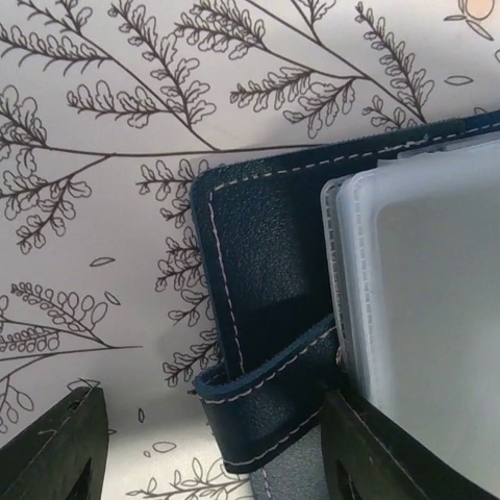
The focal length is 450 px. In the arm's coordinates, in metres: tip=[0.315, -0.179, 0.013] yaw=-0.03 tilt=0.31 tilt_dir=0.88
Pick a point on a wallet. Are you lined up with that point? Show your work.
Wallet: pixel (281, 291)
Going straight down, the gripper lands at: (216, 411)
Offset right in the image ≈ 0.015 m
Offset up in the image ≈ 0.024 m
Image right, in the arm's axes = (cos(yaw), sin(yaw)) = (cos(-0.03), sin(-0.03)) = (1.000, -0.030)
Image up, in the arm's axes = (-sin(yaw), cos(yaw)) = (0.030, 1.000)
Move = offset right × image right + offset up × image up = 0.015 × (1.000, -0.030) + 0.024 × (0.030, 1.000) = (0.016, 0.024) m
New position = tip + move = (0.315, -0.179) + (0.016, 0.024) = (0.331, -0.155) m
Length of the move = √(0.016² + 0.024²) = 0.029 m
Lined up (within 0.02 m)? 0.029 ≥ 0.02, so no
